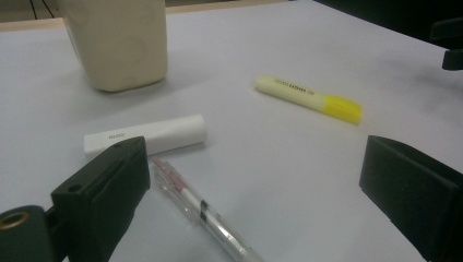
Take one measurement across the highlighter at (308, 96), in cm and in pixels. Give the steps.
Real size ≈ 11.9 cm
Edge pixels: (256, 79), (361, 115)
Size in the image = √((361 − 256)² + (115 − 79)²) = 111 px
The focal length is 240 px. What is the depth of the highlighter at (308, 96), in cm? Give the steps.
Distance from the camera = focal length × real size ÷ size in the image = 240 × 11.9 ÷ 111 = 25.7 cm
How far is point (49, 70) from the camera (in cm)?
25.7
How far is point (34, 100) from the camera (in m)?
0.220
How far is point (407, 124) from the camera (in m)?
0.268
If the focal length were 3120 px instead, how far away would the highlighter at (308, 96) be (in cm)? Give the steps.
Distance from the camera = focal length × real size ÷ size in the image = 3120 × 11.9 ÷ 111 = 334.5 cm
